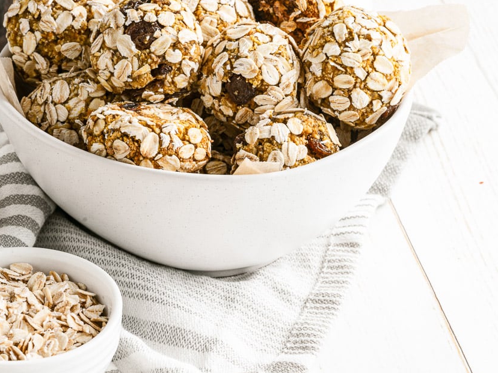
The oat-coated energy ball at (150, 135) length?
4 cm
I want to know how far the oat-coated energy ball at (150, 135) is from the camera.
44 cm
